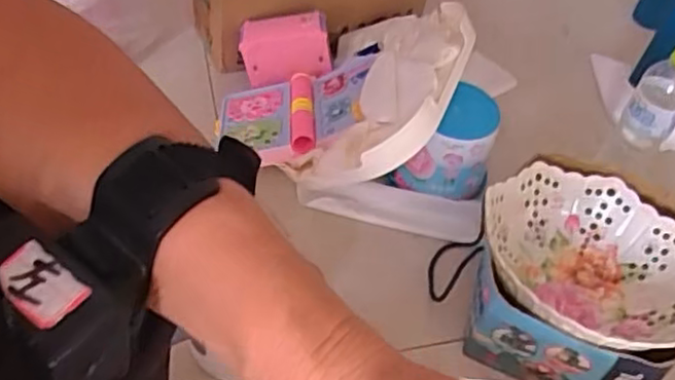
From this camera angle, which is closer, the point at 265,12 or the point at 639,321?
the point at 639,321

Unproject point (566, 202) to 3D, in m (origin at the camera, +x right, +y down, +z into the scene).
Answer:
(0.274, 0.014, 0.839)

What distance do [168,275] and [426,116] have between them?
0.58 meters

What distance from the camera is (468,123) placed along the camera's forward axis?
86.2 centimetres

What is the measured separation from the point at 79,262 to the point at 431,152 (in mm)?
638

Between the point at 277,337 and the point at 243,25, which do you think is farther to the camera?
the point at 243,25

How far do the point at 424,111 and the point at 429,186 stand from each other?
136 millimetres

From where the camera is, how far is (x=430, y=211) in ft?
2.95

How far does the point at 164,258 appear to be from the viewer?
0.796 ft

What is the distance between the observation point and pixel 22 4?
11.24 inches

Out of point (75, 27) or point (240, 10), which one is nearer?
point (75, 27)

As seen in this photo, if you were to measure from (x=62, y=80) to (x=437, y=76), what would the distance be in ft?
2.12

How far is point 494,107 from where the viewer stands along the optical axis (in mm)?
876

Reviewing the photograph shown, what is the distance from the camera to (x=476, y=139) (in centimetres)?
83.1

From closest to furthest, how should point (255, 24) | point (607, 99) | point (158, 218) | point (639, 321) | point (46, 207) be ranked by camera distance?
point (158, 218) → point (46, 207) → point (639, 321) → point (255, 24) → point (607, 99)

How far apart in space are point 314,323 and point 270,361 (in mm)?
18

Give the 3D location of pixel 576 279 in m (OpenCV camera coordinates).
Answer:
(0.272, 0.101, 0.803)

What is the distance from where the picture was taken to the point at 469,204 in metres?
0.89

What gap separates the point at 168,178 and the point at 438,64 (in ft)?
2.20

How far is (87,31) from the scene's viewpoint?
29.2 centimetres

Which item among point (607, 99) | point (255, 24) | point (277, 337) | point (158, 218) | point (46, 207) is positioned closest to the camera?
point (277, 337)

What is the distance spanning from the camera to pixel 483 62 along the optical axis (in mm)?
1089

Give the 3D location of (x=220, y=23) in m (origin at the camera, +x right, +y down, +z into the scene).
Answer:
(-0.175, -0.250, 1.004)
